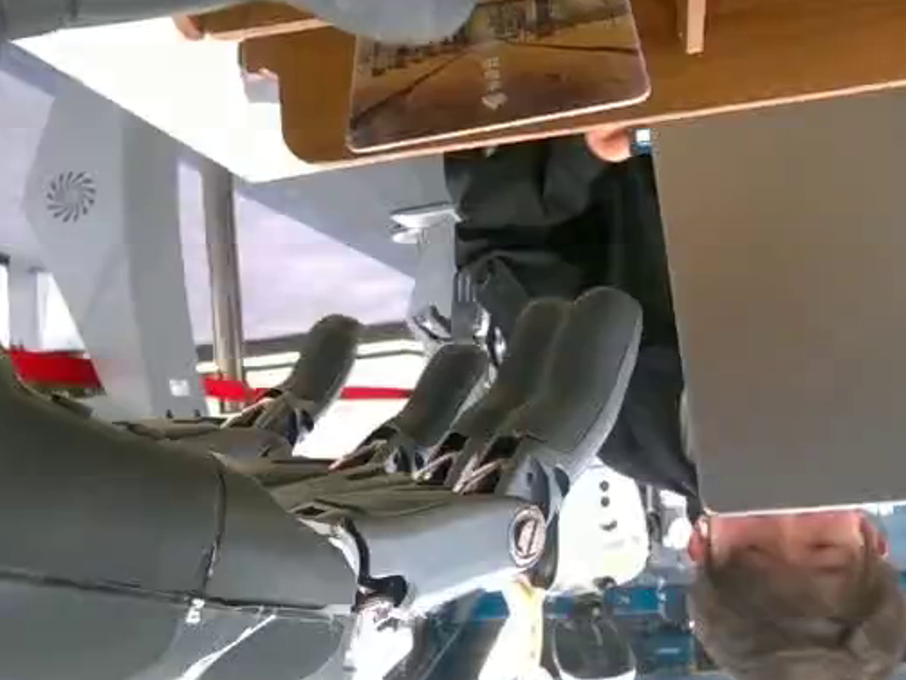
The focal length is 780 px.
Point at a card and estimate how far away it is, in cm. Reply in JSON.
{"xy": [497, 65], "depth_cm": 14.6}
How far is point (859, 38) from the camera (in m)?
0.17
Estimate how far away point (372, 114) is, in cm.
14.5
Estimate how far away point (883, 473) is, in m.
0.29
